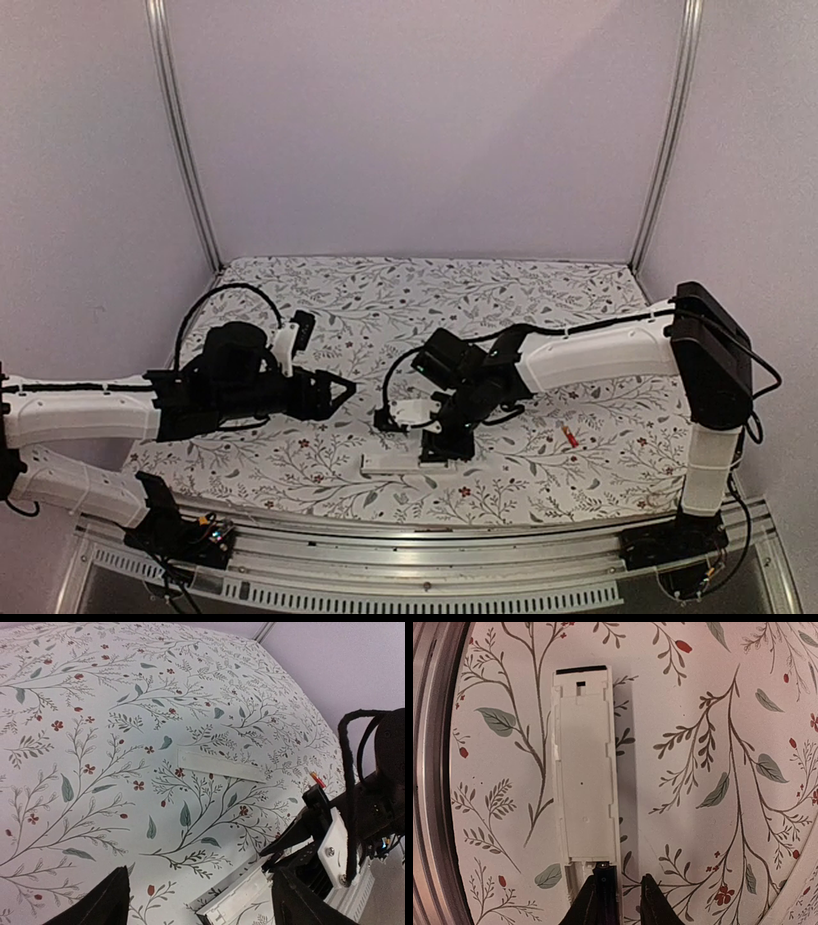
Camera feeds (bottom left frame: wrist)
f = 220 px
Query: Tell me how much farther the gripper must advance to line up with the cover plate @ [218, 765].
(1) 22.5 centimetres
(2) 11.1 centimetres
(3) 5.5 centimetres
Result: 1
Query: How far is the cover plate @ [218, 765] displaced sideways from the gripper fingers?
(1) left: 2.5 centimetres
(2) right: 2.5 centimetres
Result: 2
